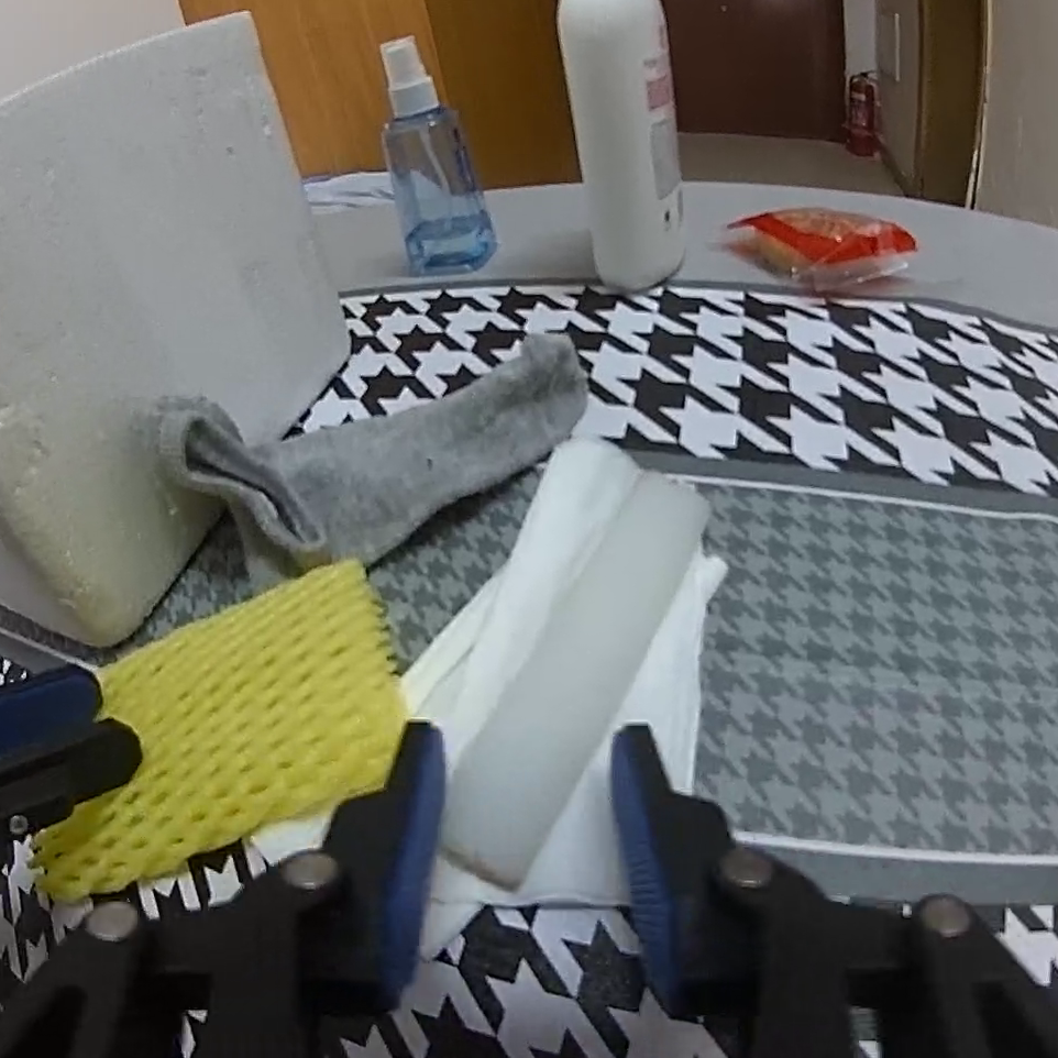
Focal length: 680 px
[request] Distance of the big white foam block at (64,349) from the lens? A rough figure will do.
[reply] 14 centimeters.
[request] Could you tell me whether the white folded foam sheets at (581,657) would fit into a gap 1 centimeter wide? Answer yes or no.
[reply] No.
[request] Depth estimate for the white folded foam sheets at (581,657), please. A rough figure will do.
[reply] 15 centimeters.
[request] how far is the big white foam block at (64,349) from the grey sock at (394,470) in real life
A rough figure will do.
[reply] 10 centimeters.
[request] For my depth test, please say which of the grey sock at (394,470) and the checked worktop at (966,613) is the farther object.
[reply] The grey sock.
